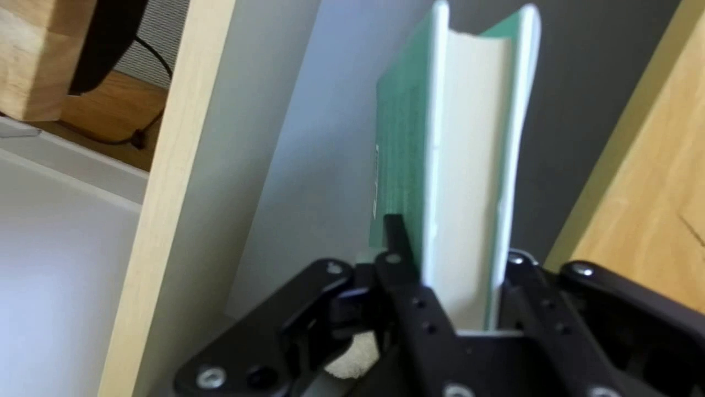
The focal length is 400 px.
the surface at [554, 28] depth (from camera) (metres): 0.388
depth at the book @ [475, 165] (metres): 0.118
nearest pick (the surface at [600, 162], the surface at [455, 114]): surface at [455, 114]
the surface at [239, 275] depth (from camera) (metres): 0.478
